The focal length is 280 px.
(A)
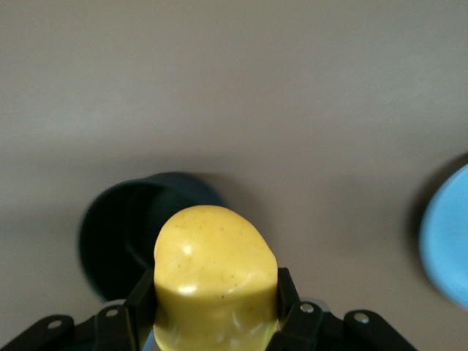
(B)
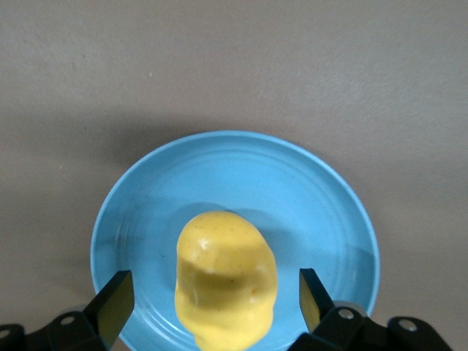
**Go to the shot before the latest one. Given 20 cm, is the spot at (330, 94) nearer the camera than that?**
No

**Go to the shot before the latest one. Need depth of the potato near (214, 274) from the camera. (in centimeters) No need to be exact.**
It's 13 cm away.

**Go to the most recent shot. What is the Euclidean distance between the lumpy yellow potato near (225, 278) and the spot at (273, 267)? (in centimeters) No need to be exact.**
About 3 cm, straight-line.

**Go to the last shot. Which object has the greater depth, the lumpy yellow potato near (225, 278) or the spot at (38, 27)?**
I think the spot at (38, 27).

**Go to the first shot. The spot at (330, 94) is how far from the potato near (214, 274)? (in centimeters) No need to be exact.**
They're about 26 cm apart.

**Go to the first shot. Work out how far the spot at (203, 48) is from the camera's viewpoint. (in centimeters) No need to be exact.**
The camera is 33 cm from the spot at (203, 48).

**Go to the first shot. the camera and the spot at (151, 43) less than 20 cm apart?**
No

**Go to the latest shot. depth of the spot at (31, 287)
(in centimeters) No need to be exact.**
Roughly 23 cm from the viewpoint.

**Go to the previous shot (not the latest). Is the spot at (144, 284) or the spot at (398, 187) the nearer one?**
The spot at (144, 284), I think.

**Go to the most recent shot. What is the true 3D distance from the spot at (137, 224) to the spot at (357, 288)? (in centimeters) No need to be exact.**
It comes to 16 cm.

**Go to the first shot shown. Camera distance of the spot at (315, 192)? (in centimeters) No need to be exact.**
Maybe 34 cm.

